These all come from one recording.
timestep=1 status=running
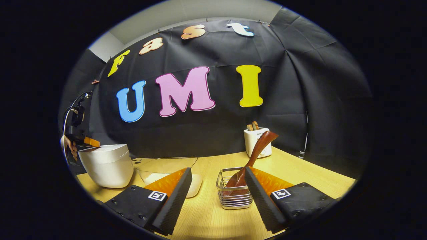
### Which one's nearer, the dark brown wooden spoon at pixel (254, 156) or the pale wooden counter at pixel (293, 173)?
The dark brown wooden spoon

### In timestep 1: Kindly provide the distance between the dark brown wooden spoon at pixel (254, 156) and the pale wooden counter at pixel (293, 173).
25.6 cm

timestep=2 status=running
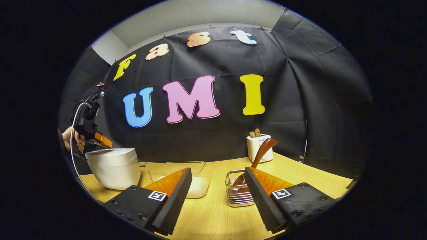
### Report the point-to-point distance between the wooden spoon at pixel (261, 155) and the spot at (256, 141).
35.0 cm

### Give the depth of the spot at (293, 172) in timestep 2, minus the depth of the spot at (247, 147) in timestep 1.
-31.4 cm

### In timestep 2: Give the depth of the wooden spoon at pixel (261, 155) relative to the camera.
23.2 cm

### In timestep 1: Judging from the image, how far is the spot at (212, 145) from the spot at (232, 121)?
23.1 cm

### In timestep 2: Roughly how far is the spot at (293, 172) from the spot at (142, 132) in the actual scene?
97.5 cm

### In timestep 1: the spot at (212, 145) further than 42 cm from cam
Yes

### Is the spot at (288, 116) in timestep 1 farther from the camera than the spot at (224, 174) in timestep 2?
Yes

